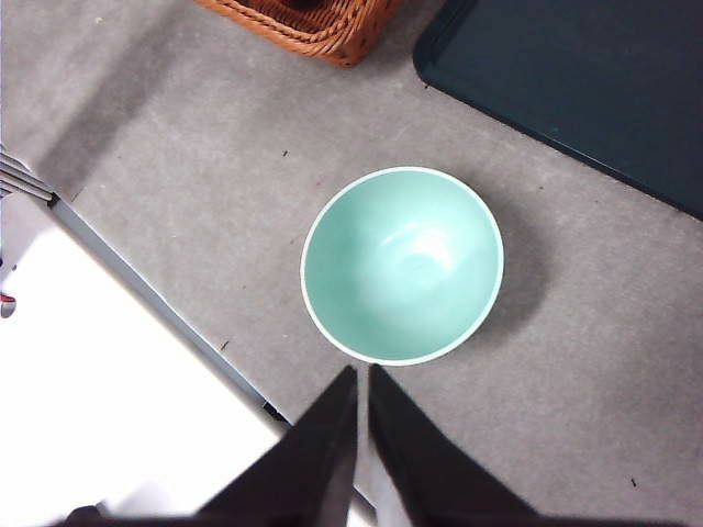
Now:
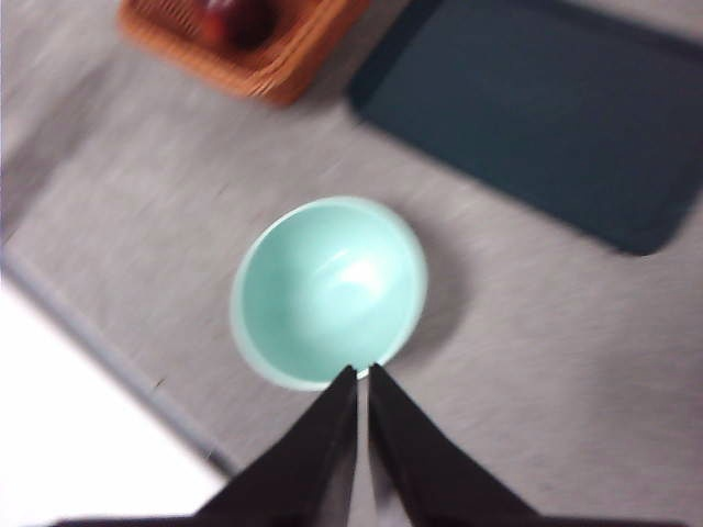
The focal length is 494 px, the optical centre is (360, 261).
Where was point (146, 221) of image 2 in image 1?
[208, 185]
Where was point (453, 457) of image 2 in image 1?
on the gripper
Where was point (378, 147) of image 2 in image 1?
[451, 111]
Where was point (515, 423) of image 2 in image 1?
[596, 411]
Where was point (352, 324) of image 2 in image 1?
[420, 299]
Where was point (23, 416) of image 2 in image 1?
[89, 374]
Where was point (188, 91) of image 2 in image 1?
[250, 50]
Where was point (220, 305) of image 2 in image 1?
[282, 273]
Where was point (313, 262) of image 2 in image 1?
[381, 233]
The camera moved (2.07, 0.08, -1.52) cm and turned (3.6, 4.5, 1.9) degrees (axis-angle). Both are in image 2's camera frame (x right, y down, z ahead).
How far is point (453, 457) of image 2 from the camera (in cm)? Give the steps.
Match in image 1: it moves with the camera, so can't triangulate
Depth: about 8.0 cm
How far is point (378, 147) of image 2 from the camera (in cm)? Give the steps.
Match in image 1: (451, 111)
Lens distortion: small
With the camera's turn undone = (451, 111) rotated by (-3.6, -4.5, -1.9) degrees = (406, 144)
Parallax in x = 406 - 378 = 28 px
Pixels from centre = 406 - 360 = 46 px
Depth = (focal length * move right - pixels from centre * move ahead) / parallax = (494 * 2.07 - 46 * (-1.52)) / 28 = (1022.58 - (-69.92)) / 28 = 1092.5 / 28 = 39.0 cm
